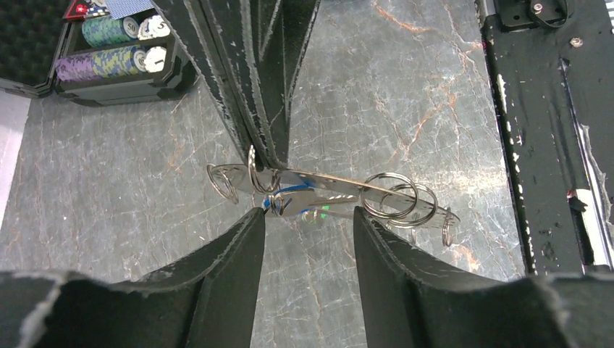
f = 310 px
**Hey, is the black base rail at <550, 145> within 500 mm of your fingertips right now?**
yes

